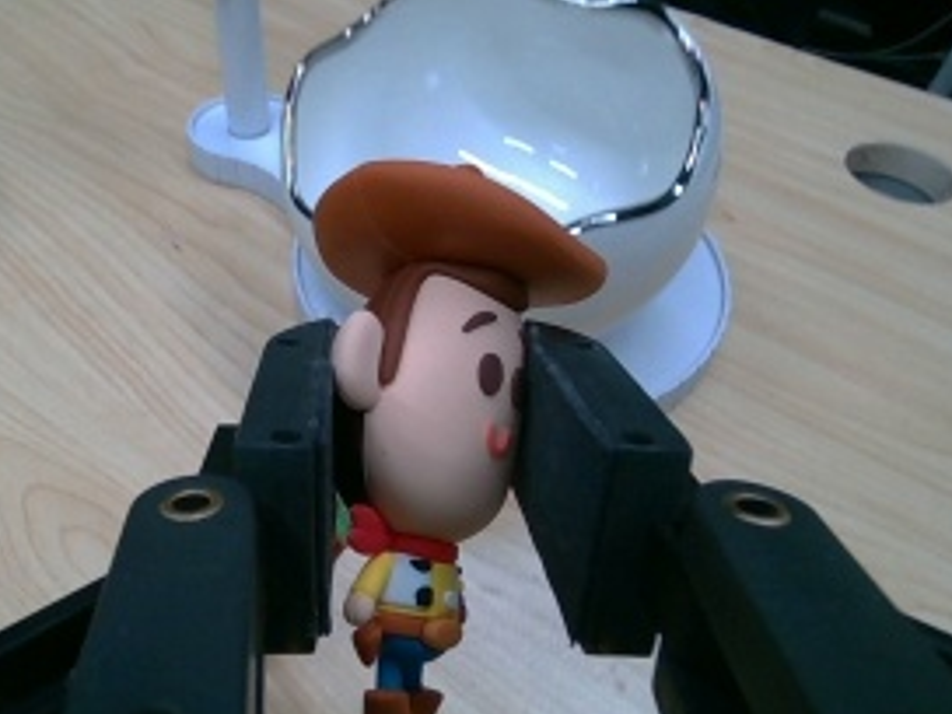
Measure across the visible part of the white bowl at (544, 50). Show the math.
True size: about 13.3 cm
Edges: (290, 82), (711, 187)
Size in the image = sqrt((711 - 290)^2 + (187 - 82)^2) = 434 px
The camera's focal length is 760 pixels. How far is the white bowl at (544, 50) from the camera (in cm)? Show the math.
Depth = focal length * true size / size in the image = 760 * 13.3 / 434 = 23.3 cm
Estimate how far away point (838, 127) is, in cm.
38.2
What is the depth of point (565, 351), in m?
0.094
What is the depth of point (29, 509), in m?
0.241
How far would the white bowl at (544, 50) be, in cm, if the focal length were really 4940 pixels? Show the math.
Depth = focal length * true size / size in the image = 4940 * 13.3 / 434 = 151.4 cm
